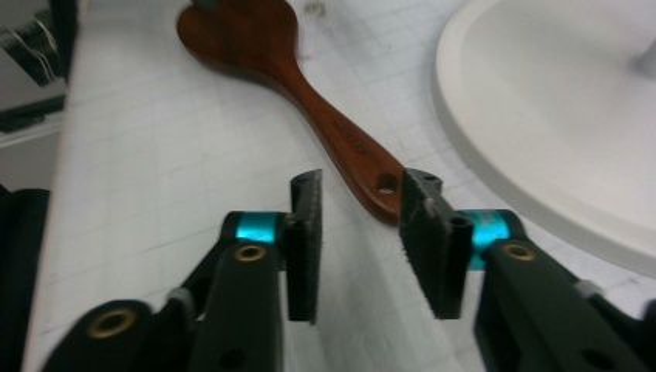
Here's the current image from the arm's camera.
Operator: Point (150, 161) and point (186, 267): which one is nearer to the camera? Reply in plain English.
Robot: Closer: point (186, 267)
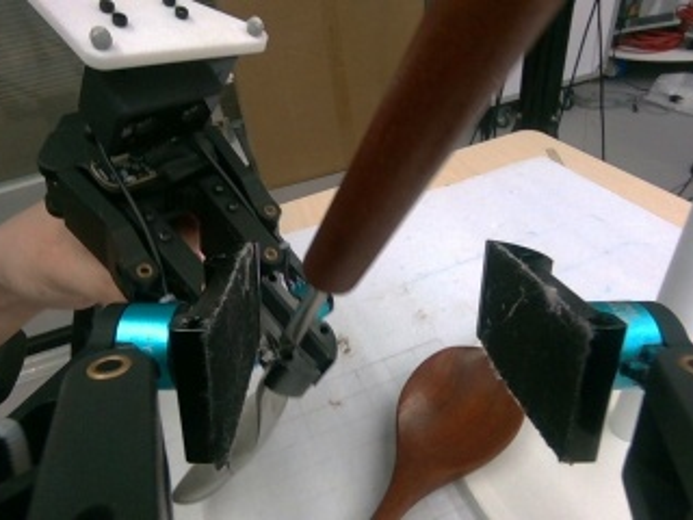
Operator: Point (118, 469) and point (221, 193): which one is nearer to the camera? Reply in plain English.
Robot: Closer: point (118, 469)
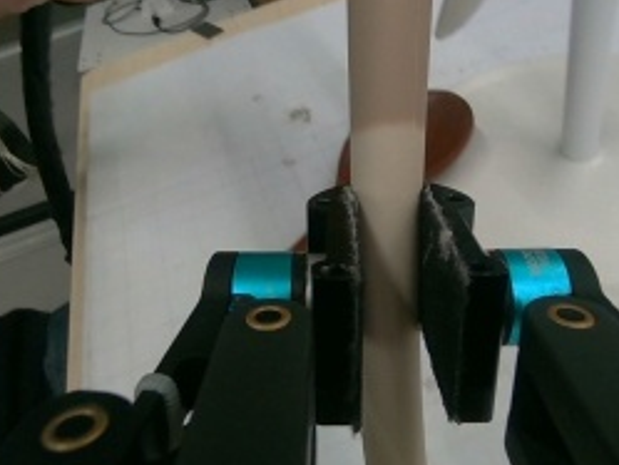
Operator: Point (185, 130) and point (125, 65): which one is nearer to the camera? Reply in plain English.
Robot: Closer: point (185, 130)
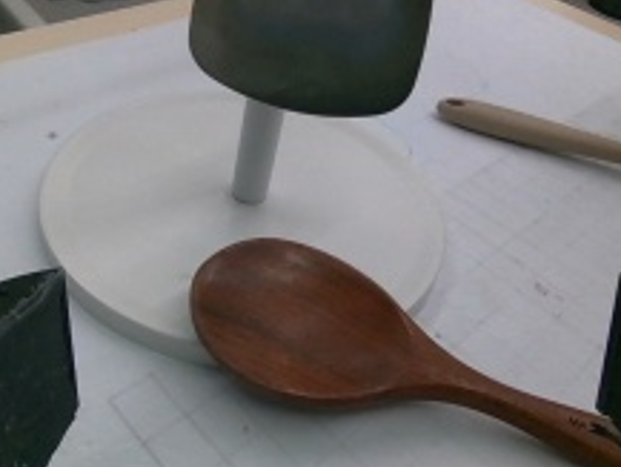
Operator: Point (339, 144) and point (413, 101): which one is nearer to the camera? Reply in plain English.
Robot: Closer: point (339, 144)
